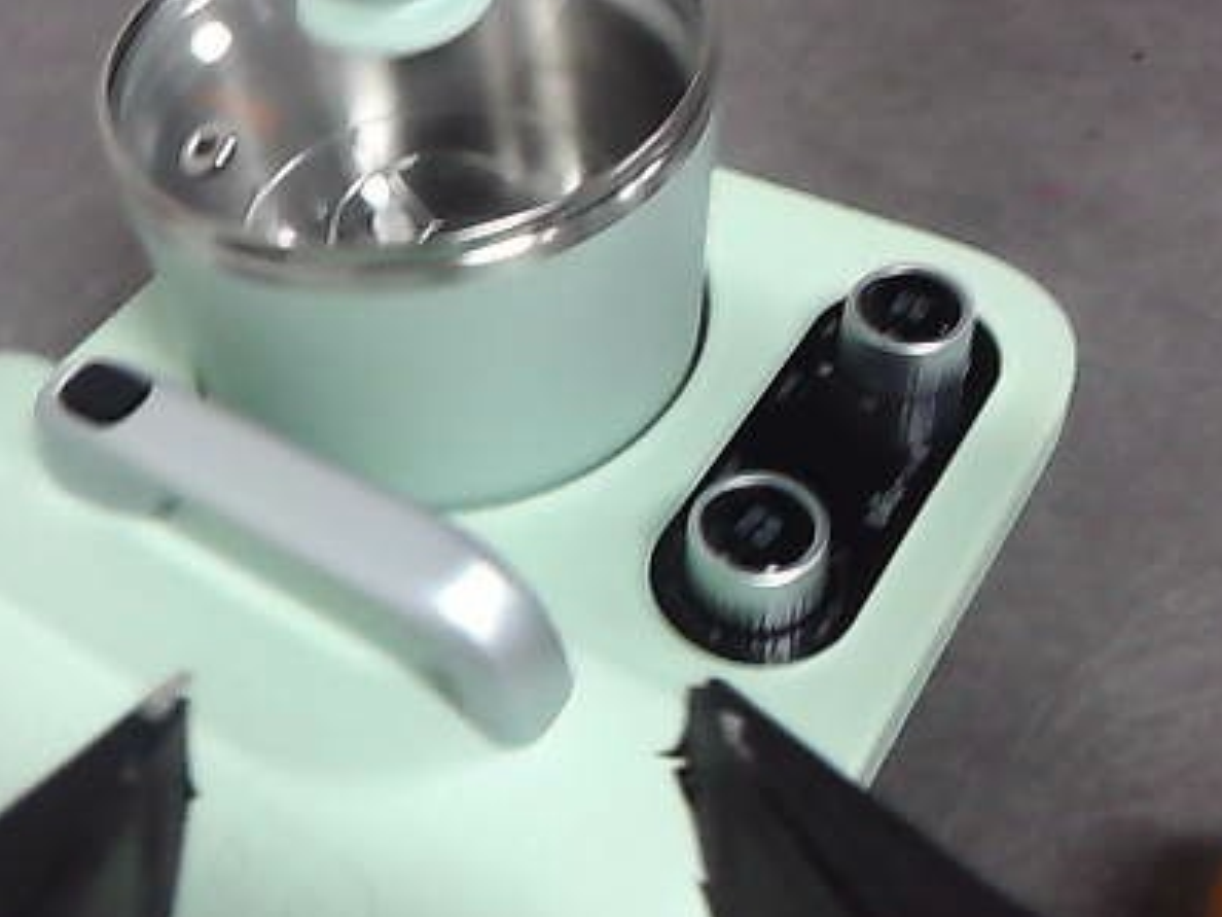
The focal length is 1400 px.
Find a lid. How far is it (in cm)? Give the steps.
Pixel: (424, 50)
Opposite edges: (105, 84), (712, 49)
Size in the image = sqrt((712 - 105)^2 + (84 - 49)^2) = 608 px
Actual size ≈ 15.6 cm
Distance from the camera = focal length * actual size / size in the image = 1400 * 15.6 / 608 = 35.9 cm
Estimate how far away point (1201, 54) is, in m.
0.543
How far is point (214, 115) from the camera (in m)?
0.364
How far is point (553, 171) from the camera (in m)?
0.372
